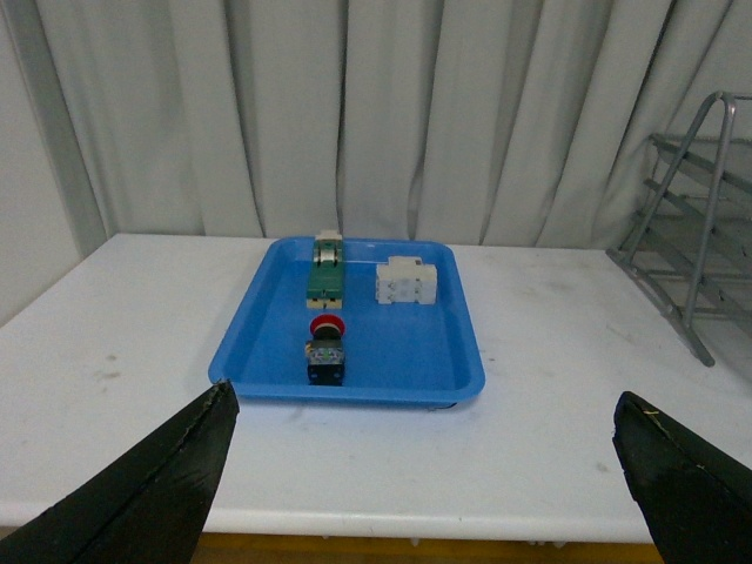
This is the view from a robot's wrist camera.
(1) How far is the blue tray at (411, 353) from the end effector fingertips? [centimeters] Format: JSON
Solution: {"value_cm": 43.2}
